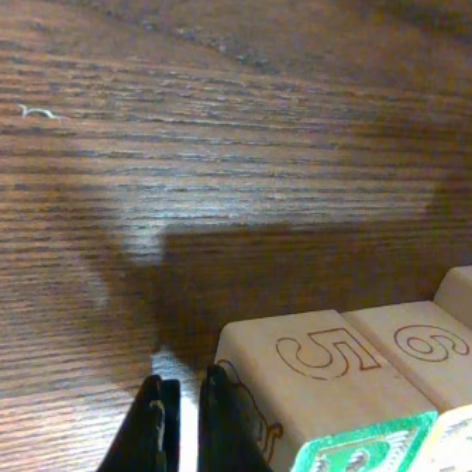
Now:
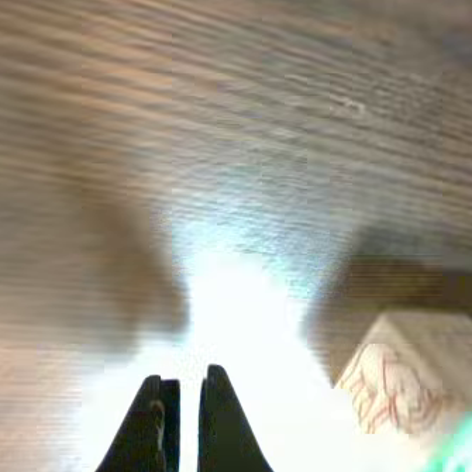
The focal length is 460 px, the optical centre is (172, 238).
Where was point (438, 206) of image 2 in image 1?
[219, 206]
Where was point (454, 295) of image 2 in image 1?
[291, 298]
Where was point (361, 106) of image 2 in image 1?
[48, 111]
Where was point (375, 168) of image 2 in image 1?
[108, 179]
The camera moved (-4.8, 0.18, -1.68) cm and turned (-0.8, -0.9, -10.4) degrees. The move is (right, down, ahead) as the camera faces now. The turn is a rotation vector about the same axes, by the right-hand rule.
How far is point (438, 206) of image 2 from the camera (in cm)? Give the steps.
In image 1: (219, 206)
Lens distortion: small
Without the rotation = (219, 206) rotated by (0.8, 0.9, 10.4) degrees = (232, 209)
Disparity in x = 232 − 438 = -206 px
Pixels from centre = 232 − 172 = 60 px
Depth = (focal length × move right − pixels from centre × move ahead) / disparity = (460 × (-4.8) − 60 × (-1.68)) / (-206) = (-2208 − (-100.8)) / (-206) = -2107.2 / (-206) = 10.2 cm
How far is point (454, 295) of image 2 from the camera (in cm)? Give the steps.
In image 1: (291, 298)
Lens distortion: small
Without the rotation = (291, 298) rotated by (0.8, 0.9, 10.4) degrees = (286, 313)
Disparity in x = 286 − 454 = -168 px
Pixels from centre = 286 − 172 = 114 px
Depth = (focal length × move right − pixels from centre × move ahead) / disparity = (460 × (-4.8) − 114 × (-1.68)) / (-168) = (-2208 − (-191.52)) / (-168) = -2016.48 / (-168) = 12.0 cm
